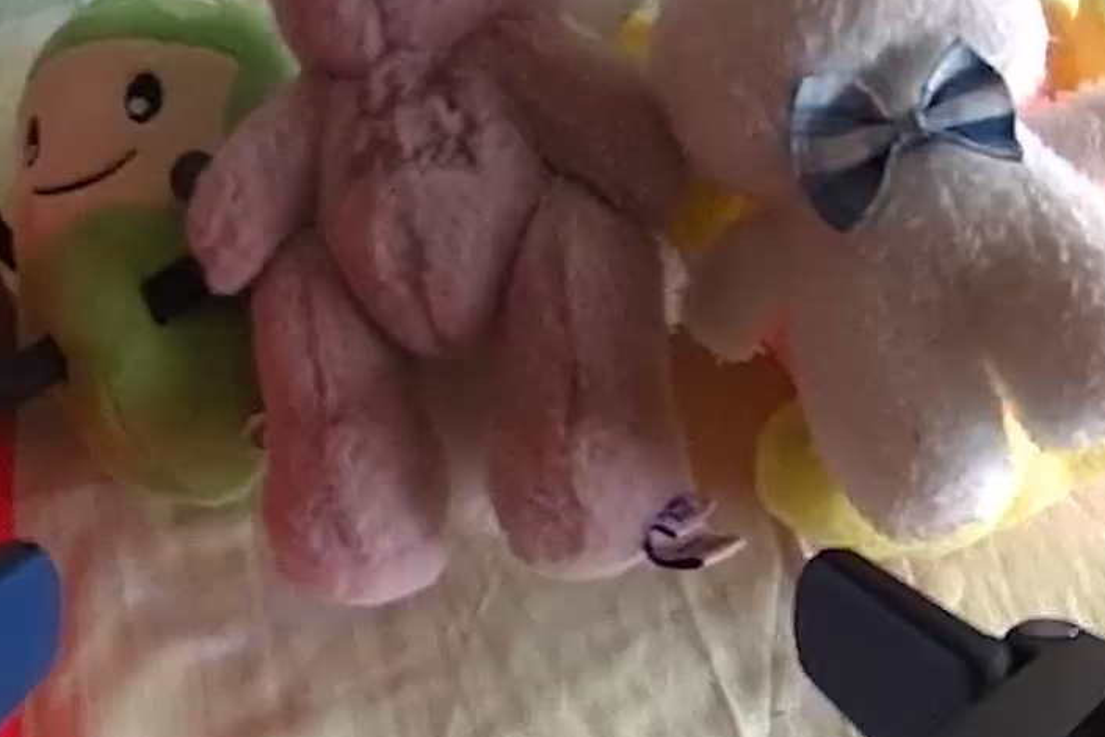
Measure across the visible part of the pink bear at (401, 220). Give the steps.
True size ≈ 9.7 cm
Opposite edges: (189, 249), (687, 183)
Size in the image = sqrt((687 - 189)^2 + (249 - 183)^2) = 502 px
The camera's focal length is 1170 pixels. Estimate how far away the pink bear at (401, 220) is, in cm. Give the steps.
Depth = focal length * true size / size in the image = 1170 * 9.7 / 502 = 22.6 cm
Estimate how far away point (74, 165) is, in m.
0.261
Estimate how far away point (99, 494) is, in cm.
28.5
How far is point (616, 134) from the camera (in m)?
0.214
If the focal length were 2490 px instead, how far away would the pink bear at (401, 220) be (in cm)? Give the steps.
Depth = focal length * true size / size in the image = 2490 * 9.7 / 502 = 48.1 cm
